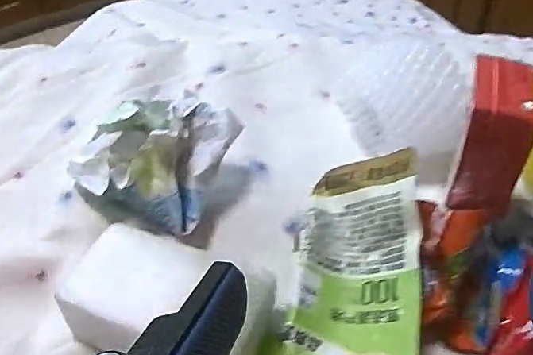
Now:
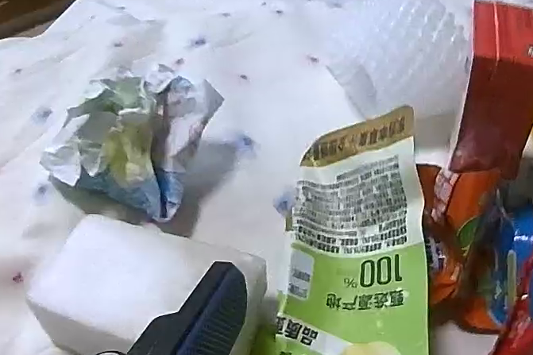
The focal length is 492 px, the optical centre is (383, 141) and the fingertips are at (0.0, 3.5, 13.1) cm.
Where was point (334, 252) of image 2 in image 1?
[339, 272]
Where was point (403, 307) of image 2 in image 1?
[397, 323]
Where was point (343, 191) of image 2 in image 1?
[350, 219]
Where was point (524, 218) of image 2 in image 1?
[509, 253]
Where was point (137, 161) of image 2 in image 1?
[163, 178]
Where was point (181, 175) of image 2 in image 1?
[202, 194]
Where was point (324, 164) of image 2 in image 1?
[334, 194]
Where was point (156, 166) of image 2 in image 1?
[180, 184]
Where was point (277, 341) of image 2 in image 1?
[285, 346]
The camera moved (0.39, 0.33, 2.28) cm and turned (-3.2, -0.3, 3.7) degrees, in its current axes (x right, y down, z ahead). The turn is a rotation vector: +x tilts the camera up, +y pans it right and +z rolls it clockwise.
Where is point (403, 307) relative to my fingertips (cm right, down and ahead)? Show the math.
Match in image 1: (397, 323)
Lens distortion: too large to triangulate
Depth by eye ~ 13.9 cm
Right of the camera ~ 0.6 cm
Down from the camera ~ 4.9 cm
From the fingertips = (right, down, depth) - fingertips = (0.6, 4.9, 13.9) - (0.0, 3.5, 13.1) = (0.6, 1.4, 0.8) cm
Between the fingers? maybe
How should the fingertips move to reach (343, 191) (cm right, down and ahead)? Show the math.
Match in image 1: (350, 219)
Lens distortion: small
With the camera's turn undone = (350, 219) rotated by (3.2, 0.3, -3.7) degrees = (357, 193)
Parallax in x = 357 - 343 = 14 px
Pixels from centre = 357 - 383 = -26 px
Depth = (focal length * move right - pixels from centre * move ahead) / parallax = (492 * 0.39 - (-26) * 2.28) / 14 = (191.88 - (-59.28)) / 14 = 251.16 / 14 = 17.9 cm
Right of the camera = (x - centre x) * depth / focal length = (343 - 383) * 17.9 / 492 = -1.5 cm
Down from the camera = (y - centre y) * depth / focal length = (191 - 141) * 17.9 / 492 = 1.8 cm
From the fingertips = (right, down, depth) - fingertips = (-1.5, 1.8, 17.9) - (0.0, 3.5, 13.1) = (-1.5, -1.7, 4.8) cm
Between the fingers? no
